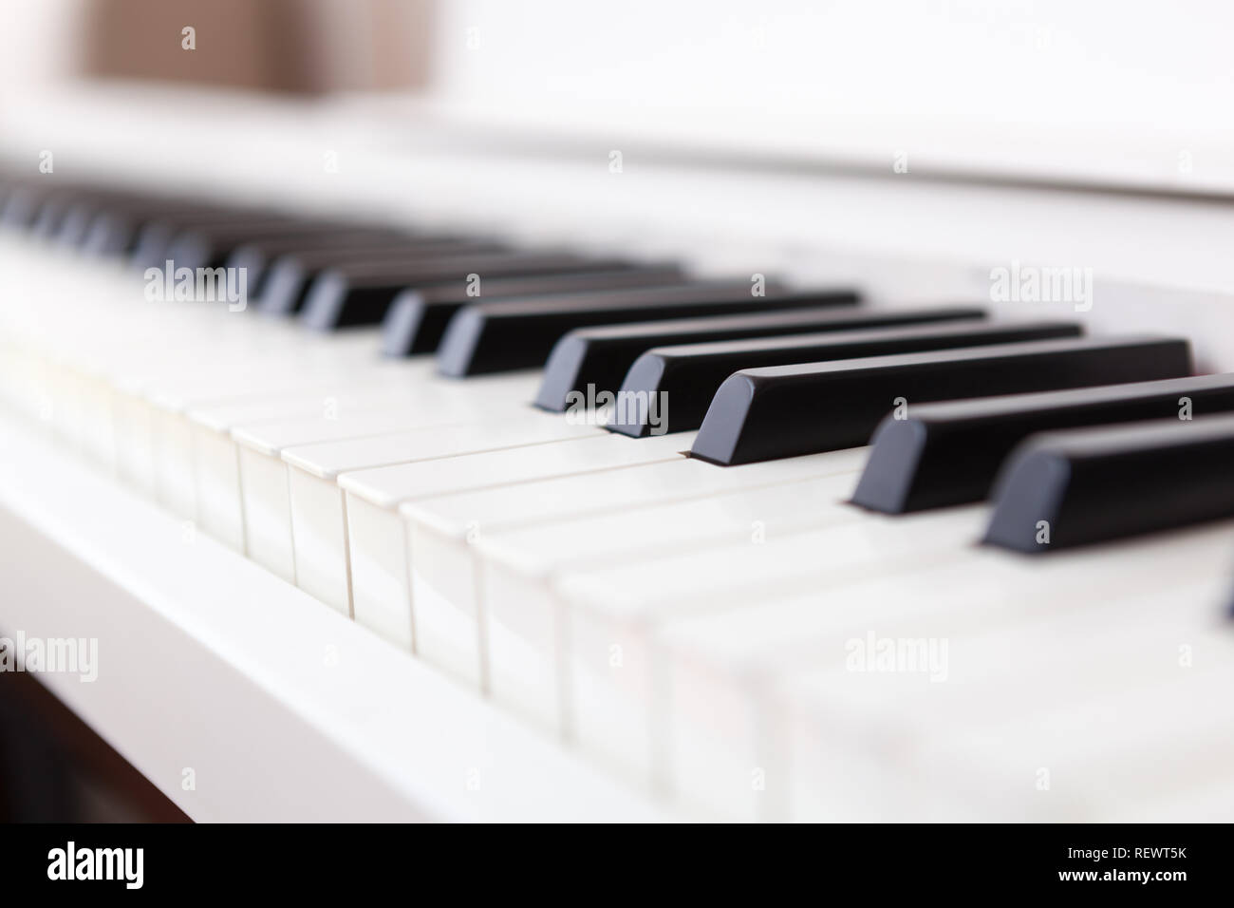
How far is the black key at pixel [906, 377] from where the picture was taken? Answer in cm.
33.4 centimeters or so.
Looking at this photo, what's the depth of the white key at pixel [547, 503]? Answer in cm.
The camera is 29.8 centimeters from the white key at pixel [547, 503].
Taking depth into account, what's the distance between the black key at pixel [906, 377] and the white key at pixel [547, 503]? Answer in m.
About 0.069 meters.
